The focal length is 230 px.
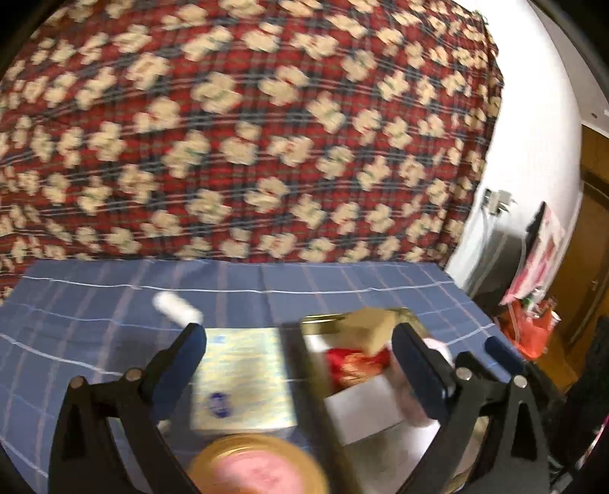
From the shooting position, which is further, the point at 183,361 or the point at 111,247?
the point at 111,247

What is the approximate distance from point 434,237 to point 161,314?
0.721 metres

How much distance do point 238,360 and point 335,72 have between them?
0.468 metres

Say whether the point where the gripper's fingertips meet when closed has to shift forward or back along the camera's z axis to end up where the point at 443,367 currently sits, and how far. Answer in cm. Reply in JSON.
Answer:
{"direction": "back", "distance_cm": 6.1}

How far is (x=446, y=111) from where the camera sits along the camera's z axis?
1.320 ft

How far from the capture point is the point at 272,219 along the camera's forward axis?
0.460 metres

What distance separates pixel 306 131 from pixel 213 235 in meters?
0.267

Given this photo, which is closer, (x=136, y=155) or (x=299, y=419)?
(x=299, y=419)

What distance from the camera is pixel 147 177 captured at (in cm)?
32.4

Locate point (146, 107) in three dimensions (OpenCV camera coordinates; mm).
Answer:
(-245, -247, 256)

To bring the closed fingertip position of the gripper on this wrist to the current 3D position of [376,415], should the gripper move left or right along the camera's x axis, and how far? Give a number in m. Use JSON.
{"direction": "right", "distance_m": 0.070}

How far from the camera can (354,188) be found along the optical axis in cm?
47.8

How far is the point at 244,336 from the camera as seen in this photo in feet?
0.833

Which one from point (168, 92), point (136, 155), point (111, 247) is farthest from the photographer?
point (111, 247)

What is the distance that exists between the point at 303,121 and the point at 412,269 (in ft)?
1.558

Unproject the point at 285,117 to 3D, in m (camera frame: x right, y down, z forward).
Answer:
(-0.022, -0.244, 0.346)

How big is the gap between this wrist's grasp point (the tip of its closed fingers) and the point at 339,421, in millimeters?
128

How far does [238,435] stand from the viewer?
16.2cm

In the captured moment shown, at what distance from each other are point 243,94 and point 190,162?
0.470 ft

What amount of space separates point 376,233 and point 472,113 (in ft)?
1.590

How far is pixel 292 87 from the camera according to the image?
313 millimetres

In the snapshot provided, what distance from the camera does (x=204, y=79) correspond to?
10.37 inches

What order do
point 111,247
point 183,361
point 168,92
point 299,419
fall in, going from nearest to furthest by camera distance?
1. point 183,361
2. point 299,419
3. point 168,92
4. point 111,247

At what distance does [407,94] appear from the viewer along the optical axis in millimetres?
374

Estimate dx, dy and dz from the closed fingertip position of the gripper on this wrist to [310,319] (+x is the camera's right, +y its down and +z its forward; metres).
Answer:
(0.017, 0.045, 0.179)

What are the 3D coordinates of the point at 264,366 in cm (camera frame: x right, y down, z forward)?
(-3.5, 11.2, 22.6)

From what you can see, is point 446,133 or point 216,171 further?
point 446,133
